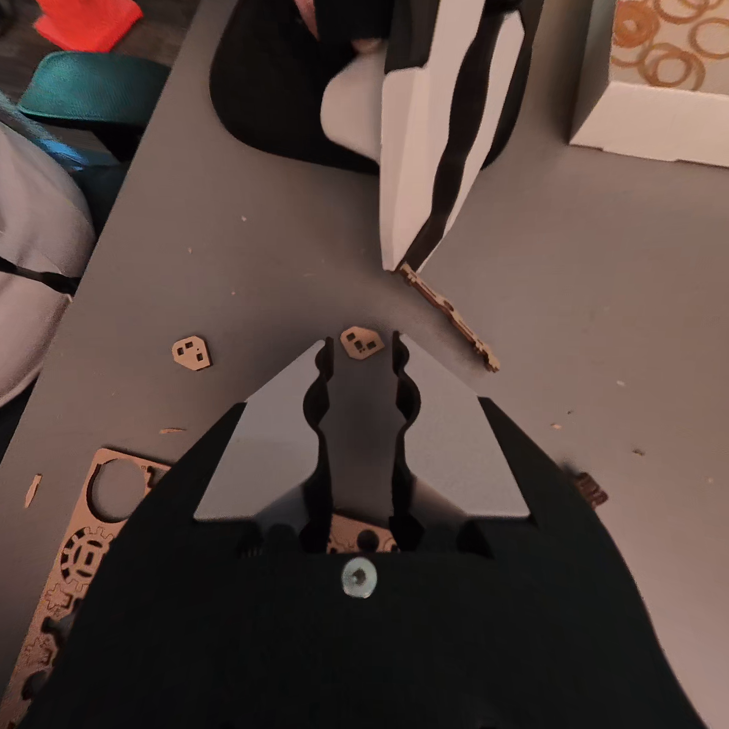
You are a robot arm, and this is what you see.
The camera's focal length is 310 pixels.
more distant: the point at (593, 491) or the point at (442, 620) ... The point at (593, 491)
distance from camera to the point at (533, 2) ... 12 centimetres
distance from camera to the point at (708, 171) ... 17 centimetres
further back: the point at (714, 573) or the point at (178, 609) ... The point at (714, 573)
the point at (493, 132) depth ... 14 centimetres
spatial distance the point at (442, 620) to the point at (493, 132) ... 18 centimetres
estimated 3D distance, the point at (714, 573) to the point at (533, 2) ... 26 centimetres
